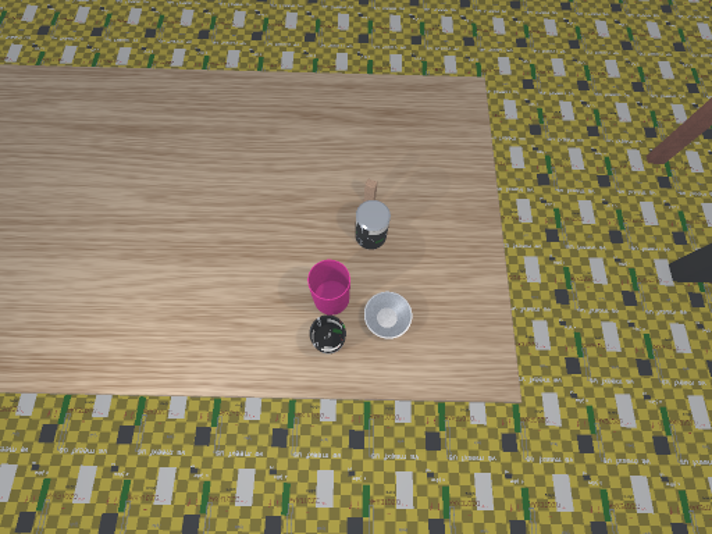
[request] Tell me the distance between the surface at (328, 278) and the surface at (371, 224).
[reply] 0.158 metres.
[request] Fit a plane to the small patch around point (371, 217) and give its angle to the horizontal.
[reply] 0°.
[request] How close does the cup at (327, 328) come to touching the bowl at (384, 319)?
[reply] 0.046 metres.
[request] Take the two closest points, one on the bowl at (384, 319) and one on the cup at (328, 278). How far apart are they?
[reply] 0.039 metres.
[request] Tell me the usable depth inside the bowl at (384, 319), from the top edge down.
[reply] 0.028 metres.
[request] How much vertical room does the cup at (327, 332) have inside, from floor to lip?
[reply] 0.059 metres.
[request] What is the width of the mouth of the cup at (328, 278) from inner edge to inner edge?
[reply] 0.079 metres.
